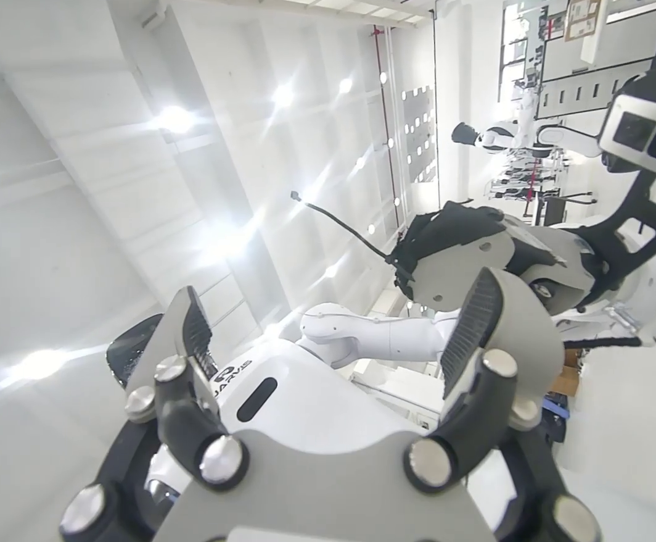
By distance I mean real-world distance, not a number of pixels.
What's the length of the vector from the point at <192, 361> to the point at <433, 126>? A rough figure will do. Tell me briefly.
Answer:
Approximately 26ft.
depth check: the point at <192, 361> beyond the point at <129, 204>? Reply YES or NO.
Answer:
NO
Which is further into the scene, the point at <418, 105> or the point at <306, 400>? Tell me briefly.
Answer:
It's the point at <418, 105>.
